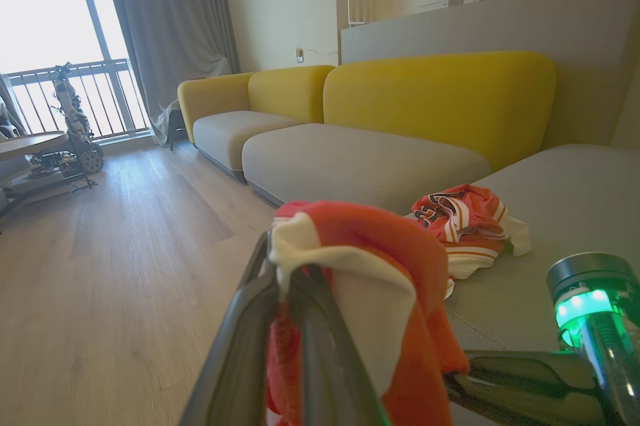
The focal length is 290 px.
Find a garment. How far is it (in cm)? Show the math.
Location: (463, 215)
Endpoints: (458, 186), (488, 267)
Size in the image = √((488 - 458)² + (267 - 186)²) = 86 px
Real size ≈ 13.7 cm
Distance = focal length · real size / size in the image = 290 · 13.7 / 86 = 46.2 cm
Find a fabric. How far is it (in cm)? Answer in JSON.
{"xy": [310, 161], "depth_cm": 113.4}
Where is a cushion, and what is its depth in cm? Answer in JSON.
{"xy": [224, 131], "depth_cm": 199.3}
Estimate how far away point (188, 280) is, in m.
1.106
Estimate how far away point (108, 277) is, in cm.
118.8
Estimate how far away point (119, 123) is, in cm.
355.1
